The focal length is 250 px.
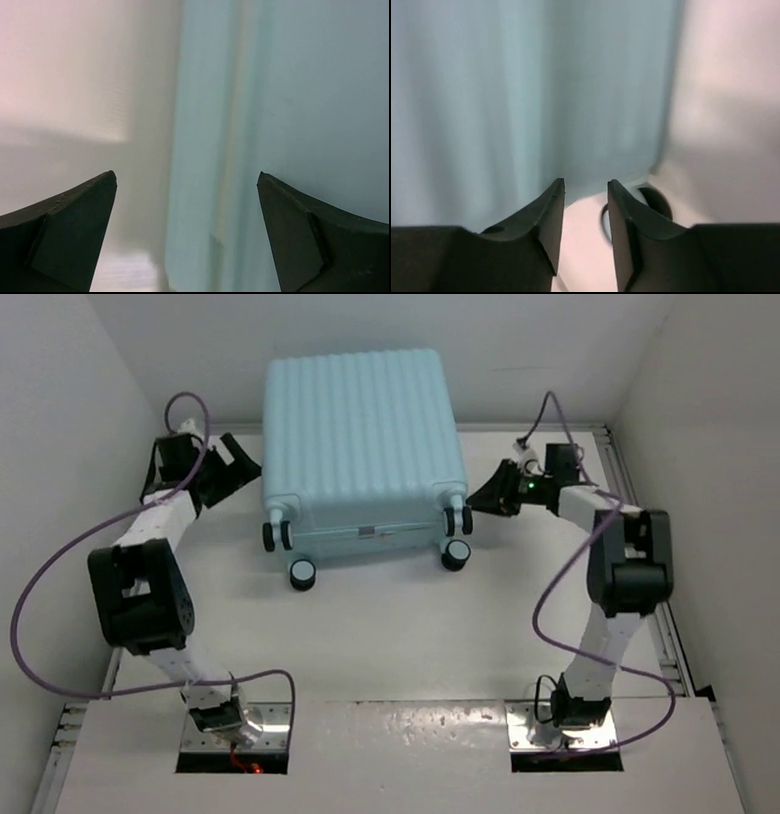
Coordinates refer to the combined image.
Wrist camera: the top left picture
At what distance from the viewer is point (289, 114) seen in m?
0.136

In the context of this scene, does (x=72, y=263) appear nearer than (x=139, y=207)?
Yes

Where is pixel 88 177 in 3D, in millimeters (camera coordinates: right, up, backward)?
(-105, -31, -245)

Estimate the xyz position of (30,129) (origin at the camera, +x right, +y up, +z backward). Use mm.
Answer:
(-145, 15, -219)

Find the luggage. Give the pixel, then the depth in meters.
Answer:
(296, 110), 0.133 meters

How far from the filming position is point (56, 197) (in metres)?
0.102

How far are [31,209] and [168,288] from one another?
0.836ft

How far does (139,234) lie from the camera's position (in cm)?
27.4

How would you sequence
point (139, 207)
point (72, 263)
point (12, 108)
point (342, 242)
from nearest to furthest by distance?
point (342, 242) < point (72, 263) < point (12, 108) < point (139, 207)

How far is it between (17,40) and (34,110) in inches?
2.41

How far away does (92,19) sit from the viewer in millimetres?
246

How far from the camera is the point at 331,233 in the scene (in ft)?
0.226

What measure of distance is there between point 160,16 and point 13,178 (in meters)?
0.224

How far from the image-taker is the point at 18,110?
0.214 metres

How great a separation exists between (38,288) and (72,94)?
0.196m

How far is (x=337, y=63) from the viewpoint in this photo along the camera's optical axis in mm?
115

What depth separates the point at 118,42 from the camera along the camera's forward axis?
10.25 inches

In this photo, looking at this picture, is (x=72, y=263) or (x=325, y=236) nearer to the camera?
(x=325, y=236)
